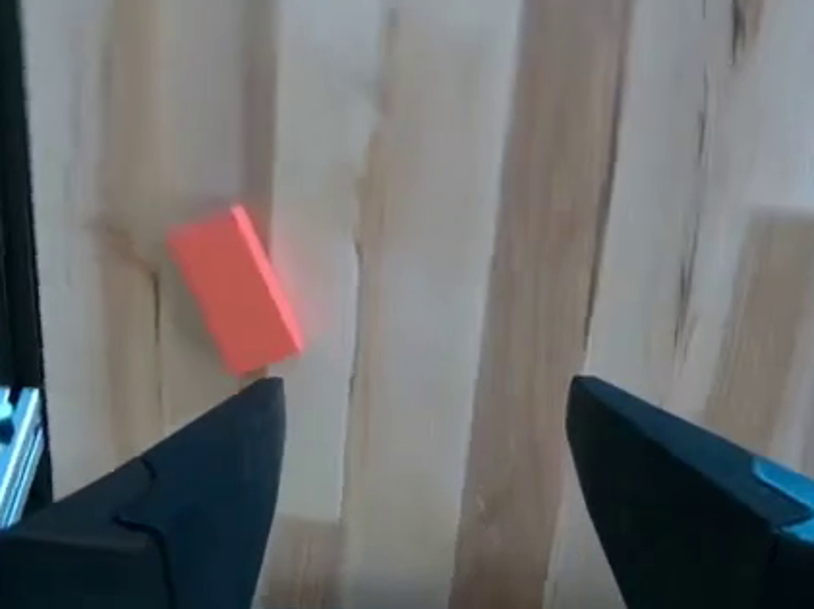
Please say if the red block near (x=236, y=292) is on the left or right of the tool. left
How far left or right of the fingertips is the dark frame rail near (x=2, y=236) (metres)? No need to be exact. left: 0.16
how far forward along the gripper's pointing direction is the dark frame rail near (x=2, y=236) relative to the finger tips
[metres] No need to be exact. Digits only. 0.14
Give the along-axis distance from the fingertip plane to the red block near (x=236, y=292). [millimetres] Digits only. 128
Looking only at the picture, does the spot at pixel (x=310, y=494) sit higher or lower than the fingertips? lower
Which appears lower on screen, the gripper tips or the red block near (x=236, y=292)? the gripper tips
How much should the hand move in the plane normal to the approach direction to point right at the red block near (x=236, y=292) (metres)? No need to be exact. left: 0.06, down: 0.03
